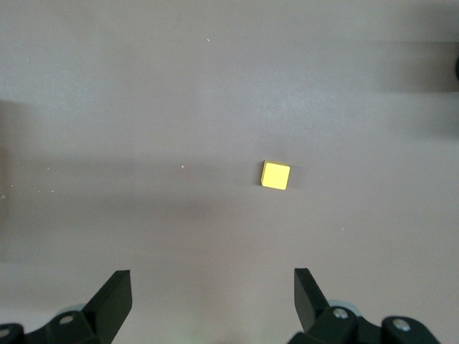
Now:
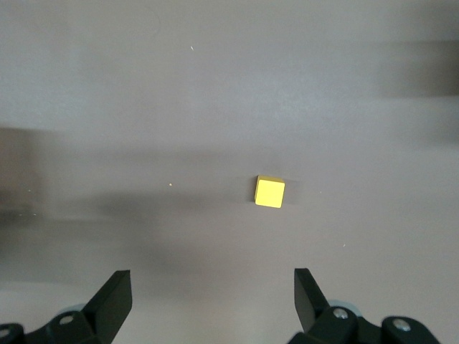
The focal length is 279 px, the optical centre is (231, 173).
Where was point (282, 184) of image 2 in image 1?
[288, 168]
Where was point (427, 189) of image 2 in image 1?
[421, 178]
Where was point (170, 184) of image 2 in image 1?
[182, 166]
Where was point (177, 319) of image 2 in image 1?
[182, 297]
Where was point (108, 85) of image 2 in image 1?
[129, 71]
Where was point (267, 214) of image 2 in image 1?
[273, 196]
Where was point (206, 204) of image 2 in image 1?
[215, 186]
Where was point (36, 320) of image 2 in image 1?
[48, 294]
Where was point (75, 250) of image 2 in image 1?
[89, 227]
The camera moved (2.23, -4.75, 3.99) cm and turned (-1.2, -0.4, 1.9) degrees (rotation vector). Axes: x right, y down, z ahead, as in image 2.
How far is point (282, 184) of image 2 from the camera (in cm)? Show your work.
Same point in image 1: (288, 168)
Lens distortion: small
Without the rotation = (288, 168) rotated by (1.2, 0.4, -1.9) degrees = (290, 160)
Parallax in y = 160 - 184 = -24 px
Pixels from centre = 160 - 173 = -13 px
Depth = (focal length * move down - pixels from centre * move ahead) / parallax = (279 * (-4.75) - (-13) * 3.99) / (-24) = (-1325.25 - (-51.87)) / (-24) = -1273.38 / (-24) = 53.1 cm
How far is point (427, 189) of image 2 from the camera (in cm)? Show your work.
Same point in image 1: (421, 178)
Lens distortion: small
Without the rotation = (421, 178) rotated by (1.2, 0.4, -1.9) degrees = (424, 166)
Parallax in y = 166 - 189 = -23 px
Pixels from centre = 166 - 173 = -7 px
Depth = (focal length * move down - pixels from centre * move ahead) / parallax = (279 * (-4.75) - (-7) * 3.99) / (-23) = (-1325.25 - (-27.93)) / (-23) = -1297.32 / (-23) = 56.4 cm
